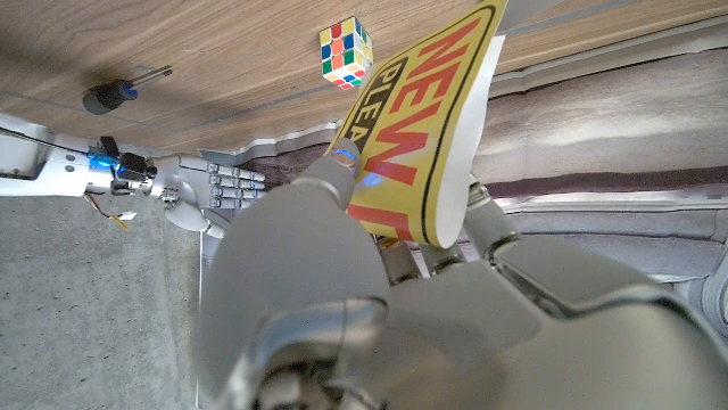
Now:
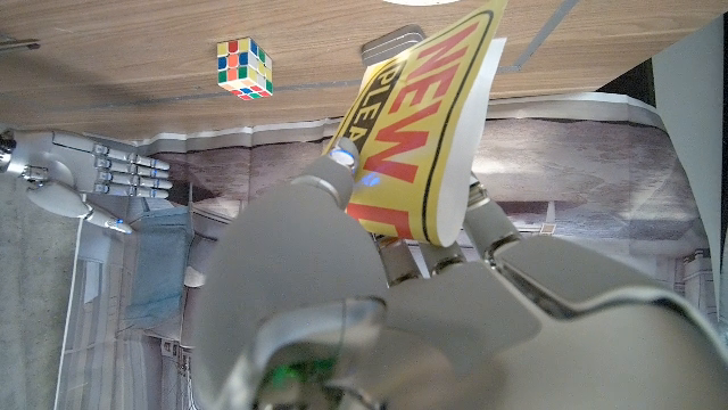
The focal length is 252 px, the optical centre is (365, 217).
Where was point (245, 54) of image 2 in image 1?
[350, 36]
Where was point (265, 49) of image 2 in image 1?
[367, 27]
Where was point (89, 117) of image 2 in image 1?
[202, 134]
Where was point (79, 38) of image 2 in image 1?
[200, 56]
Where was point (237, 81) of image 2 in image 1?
[342, 68]
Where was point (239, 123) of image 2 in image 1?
[323, 120]
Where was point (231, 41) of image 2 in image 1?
[334, 25]
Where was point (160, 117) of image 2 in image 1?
[255, 125]
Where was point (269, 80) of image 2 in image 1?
[371, 62]
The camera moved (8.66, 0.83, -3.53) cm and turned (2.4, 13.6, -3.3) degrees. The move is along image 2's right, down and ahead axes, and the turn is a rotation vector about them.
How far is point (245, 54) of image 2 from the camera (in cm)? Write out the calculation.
In image 1: (350, 36)
Lens distortion: small, but non-square pixels can throw off triangulation
Depth by eye ≈ 36.3 cm
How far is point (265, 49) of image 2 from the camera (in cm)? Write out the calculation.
In image 1: (367, 27)
Lens distortion: small, but non-square pixels can throw off triangulation
Depth by eye ≈ 38.9 cm
